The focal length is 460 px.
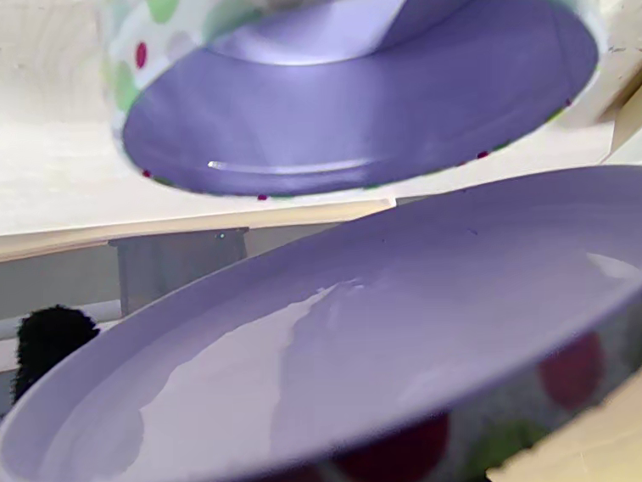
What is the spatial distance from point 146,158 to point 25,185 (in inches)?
9.39

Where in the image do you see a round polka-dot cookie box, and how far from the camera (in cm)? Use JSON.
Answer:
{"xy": [352, 62], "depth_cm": 19.2}

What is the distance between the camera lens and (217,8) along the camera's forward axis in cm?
8.0

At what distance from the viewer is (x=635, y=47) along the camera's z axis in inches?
9.74

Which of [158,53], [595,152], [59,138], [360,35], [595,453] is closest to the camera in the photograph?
[158,53]

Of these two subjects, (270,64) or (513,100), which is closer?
(513,100)

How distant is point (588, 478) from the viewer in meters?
0.47

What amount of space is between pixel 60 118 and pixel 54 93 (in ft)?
0.09

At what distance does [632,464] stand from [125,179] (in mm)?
584

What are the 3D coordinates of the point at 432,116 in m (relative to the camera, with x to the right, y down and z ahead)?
(0.044, -0.048, 0.179)

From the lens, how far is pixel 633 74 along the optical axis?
27.9cm

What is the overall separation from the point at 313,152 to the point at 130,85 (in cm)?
9.9

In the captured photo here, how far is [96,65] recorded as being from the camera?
203 mm

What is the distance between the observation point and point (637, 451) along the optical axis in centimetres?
48.5

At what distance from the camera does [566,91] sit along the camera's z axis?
13.1 centimetres

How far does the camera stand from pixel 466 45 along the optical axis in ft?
0.54

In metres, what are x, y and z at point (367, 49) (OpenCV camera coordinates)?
(0.019, -0.077, 0.188)

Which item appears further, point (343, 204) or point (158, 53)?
point (343, 204)
